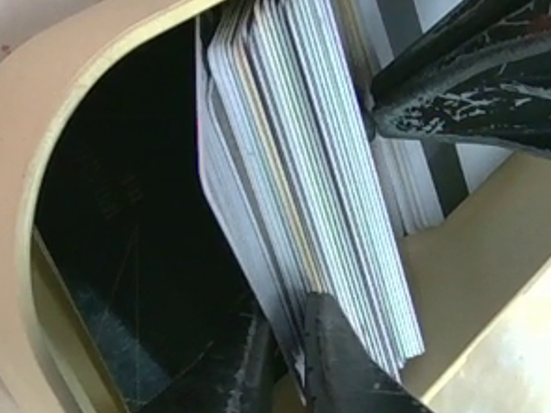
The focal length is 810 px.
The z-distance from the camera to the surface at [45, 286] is 0.152 meters.
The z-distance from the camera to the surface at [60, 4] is 0.156 meters.
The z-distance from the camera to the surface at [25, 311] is 0.112 meters.
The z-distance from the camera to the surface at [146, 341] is 0.165 meters.
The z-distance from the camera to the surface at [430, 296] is 0.204 meters.
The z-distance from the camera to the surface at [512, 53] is 0.156 meters.
